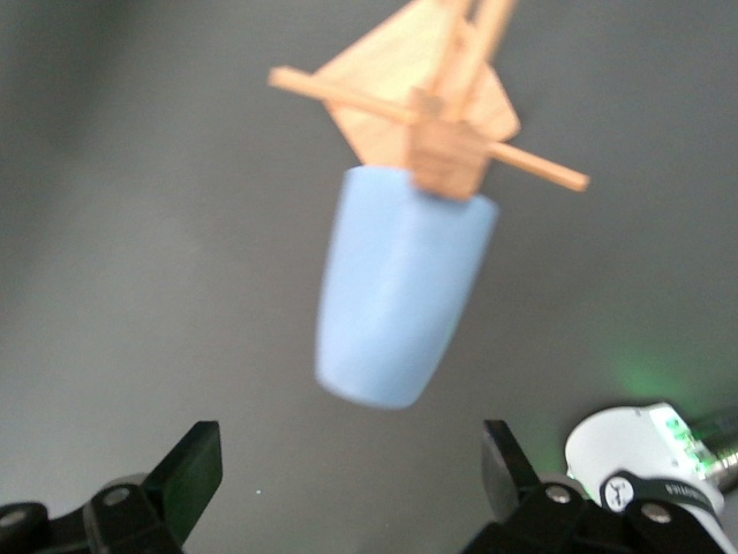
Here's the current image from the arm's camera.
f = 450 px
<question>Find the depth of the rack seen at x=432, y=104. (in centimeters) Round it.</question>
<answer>About 20 cm from the camera.</answer>
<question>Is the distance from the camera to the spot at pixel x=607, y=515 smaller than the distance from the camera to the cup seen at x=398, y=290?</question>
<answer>Yes.</answer>
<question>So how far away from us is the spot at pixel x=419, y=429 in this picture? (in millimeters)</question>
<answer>Approximately 661 mm.</answer>
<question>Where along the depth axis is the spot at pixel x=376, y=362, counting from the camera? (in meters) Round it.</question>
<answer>It's about 0.21 m away.</answer>
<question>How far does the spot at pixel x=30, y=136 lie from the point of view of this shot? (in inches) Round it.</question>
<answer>20 in, roughly.</answer>
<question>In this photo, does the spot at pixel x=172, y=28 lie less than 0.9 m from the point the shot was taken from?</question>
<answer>Yes.</answer>
